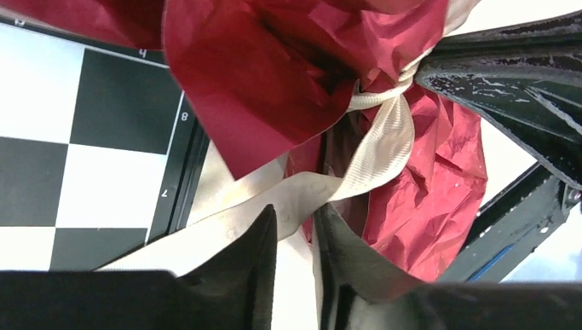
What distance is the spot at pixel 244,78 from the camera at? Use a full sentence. The camera sees the spot at pixel 244,78 at a depth of 10.4cm.
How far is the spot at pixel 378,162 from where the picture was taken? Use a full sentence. The camera sees the spot at pixel 378,162 at a depth of 13.3cm.
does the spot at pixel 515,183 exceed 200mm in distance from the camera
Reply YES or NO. YES
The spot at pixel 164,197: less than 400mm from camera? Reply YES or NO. YES
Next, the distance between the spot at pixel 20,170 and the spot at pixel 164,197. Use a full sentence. A string stretched from the spot at pixel 20,170 to the spot at pixel 164,197 would measure 5.2cm.
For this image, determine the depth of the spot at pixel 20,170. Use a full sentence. Along the camera's viewing axis, the spot at pixel 20,170 is 12.9cm out.
